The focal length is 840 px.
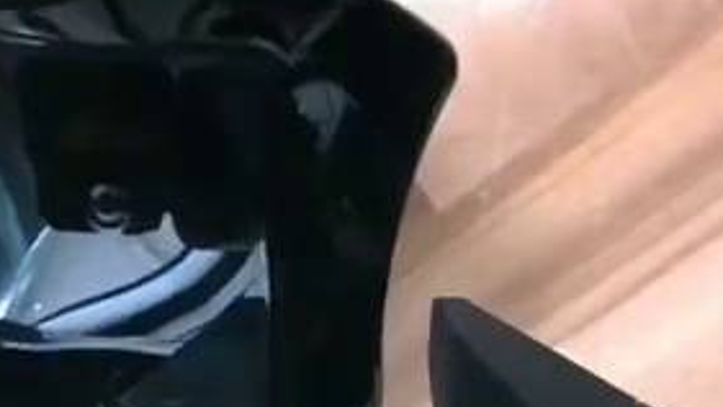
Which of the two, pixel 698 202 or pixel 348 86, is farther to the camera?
pixel 698 202

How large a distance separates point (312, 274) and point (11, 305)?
5.0cm

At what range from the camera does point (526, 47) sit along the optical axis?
0.13m

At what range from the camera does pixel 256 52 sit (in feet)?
0.39

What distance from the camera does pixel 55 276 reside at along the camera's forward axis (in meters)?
0.13

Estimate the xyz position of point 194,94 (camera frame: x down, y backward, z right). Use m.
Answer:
(-0.016, -0.120, -0.025)

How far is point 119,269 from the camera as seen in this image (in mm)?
130

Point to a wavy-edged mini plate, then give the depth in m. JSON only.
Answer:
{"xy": [60, 212], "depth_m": 0.128}

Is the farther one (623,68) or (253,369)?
(623,68)

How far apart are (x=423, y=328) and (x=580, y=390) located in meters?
0.07

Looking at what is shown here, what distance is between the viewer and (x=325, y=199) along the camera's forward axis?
4.93 inches

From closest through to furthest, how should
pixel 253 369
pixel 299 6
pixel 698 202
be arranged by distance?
1. pixel 253 369
2. pixel 299 6
3. pixel 698 202

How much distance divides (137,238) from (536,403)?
0.07m

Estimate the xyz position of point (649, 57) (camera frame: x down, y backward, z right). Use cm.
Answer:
(-2.3, -13.4, 4.4)

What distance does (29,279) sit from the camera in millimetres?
130

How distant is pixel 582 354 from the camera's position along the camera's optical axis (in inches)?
5.85

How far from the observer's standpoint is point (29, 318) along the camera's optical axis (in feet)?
0.43
